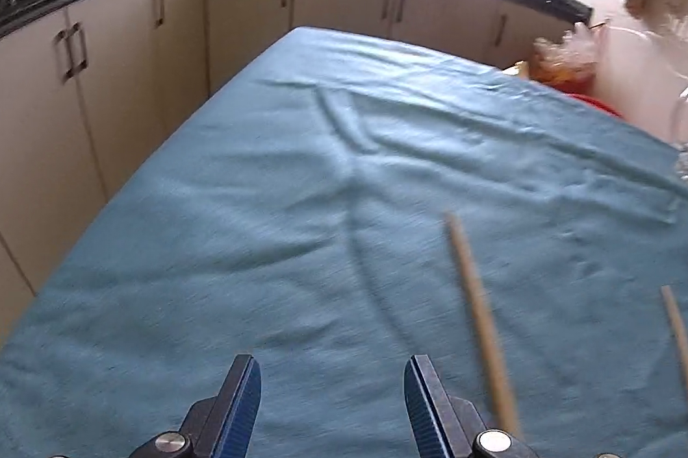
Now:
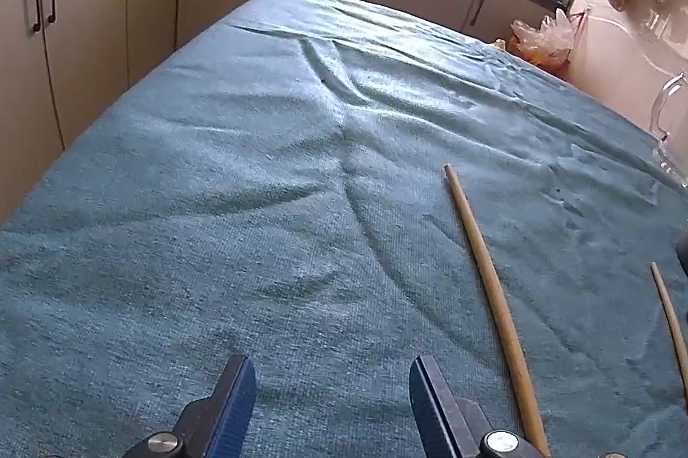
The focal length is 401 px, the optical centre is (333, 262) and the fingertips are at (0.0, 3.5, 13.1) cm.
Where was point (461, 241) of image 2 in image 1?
[457, 284]
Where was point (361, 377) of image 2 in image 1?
[353, 413]
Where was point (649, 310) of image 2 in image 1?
[656, 336]
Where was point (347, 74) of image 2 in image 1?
[357, 122]
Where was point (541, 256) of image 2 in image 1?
[539, 292]
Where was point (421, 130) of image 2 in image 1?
[427, 174]
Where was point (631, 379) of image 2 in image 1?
[628, 409]
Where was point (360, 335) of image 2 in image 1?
[355, 376]
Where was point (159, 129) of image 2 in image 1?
[180, 192]
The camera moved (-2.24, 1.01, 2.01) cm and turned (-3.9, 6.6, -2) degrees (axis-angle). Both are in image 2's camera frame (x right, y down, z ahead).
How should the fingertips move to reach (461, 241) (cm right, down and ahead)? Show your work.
Same point in image 1: (457, 284)
Lens distortion: small
With the camera's turn undone = (457, 284) rotated by (3.9, -6.6, 2) degrees = (407, 260)
Shift in x = 407 - 461 = -54 px
Pixels from centre = 407 - 333 = 74 px
Depth = (focal length * move right - pixels from centre * move ahead) / shift = (401 * (-2.24) - 74 * 2.01) / (-54) = (-898.24 - 148.74) / (-54) = -1046.98 / (-54) = 19.4 cm
Right of the camera ≈ 6.4 cm
Down from the camera ≈ -1.1 cm
From the fingertips = (right, down, depth) - fingertips = (6.4, -1.1, 19.4) - (0.0, 3.5, 13.1) = (6.4, -4.6, 6.3) cm
Between the fingers? no
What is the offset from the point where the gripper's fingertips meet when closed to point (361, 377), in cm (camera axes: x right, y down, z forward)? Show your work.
Same point in image 1: (353, 413)
Lens distortion: small
With the camera's turn undone = (353, 413) rotated by (3.9, -6.6, 2) degrees = (302, 383)
Shift in x = 302 - 361 = -59 px
Pixels from centre = 302 - 333 = -31 px
Depth = (focal length * move right - pixels from centre * move ahead) / shift = (401 * (-2.24) - (-31) * 2.01) / (-59) = (-898.24 - (-62.31)) / (-59) = -835.93 / (-59) = 14.2 cm
Right of the camera = (x - centre x) * depth / focal length = (361 - 333) * 14.2 / 401 = 1.0 cm
Down from the camera = (y - centre y) * depth / focal length = (377 - 262) * 14.2 / 401 = 4.1 cm
From the fingertips = (right, down, depth) - fingertips = (1.0, 4.1, 14.2) - (0.0, 3.5, 13.1) = (1.0, 0.6, 1.1) cm
Between the fingers? maybe
